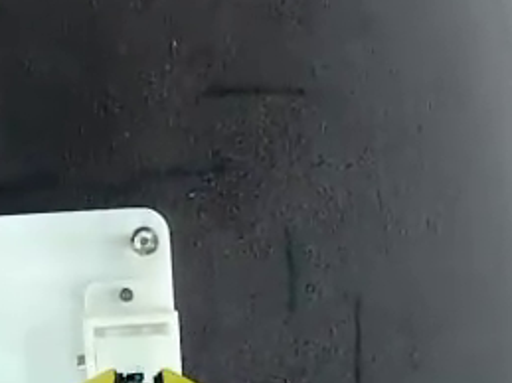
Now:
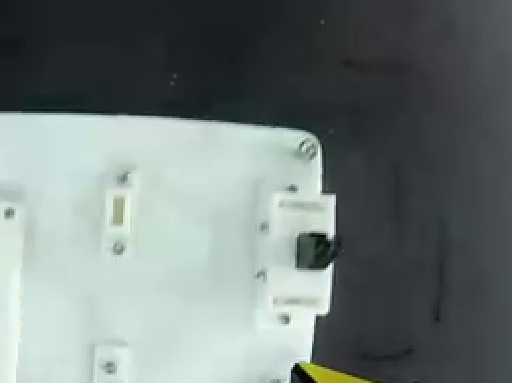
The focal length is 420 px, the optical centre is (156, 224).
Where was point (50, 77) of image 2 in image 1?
out of view
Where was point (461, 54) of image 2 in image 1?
[377, 56]
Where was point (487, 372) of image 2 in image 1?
out of view
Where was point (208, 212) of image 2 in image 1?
[19, 337]
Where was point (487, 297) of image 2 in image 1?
[420, 363]
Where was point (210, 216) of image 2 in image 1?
[23, 342]
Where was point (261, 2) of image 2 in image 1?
[86, 30]
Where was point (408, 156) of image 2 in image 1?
[302, 214]
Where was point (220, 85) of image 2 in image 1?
[27, 160]
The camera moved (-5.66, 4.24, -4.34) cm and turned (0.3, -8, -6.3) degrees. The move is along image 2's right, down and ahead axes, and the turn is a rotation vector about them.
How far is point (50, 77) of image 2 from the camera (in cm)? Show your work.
Same point in image 1: out of view, so can't triangulate
Depth by eye ~ 20.1 cm
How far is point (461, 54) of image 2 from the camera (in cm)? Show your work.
Same point in image 1: (377, 56)
Lens distortion: too large to triangulate
Depth by eye ~ 20.6 cm
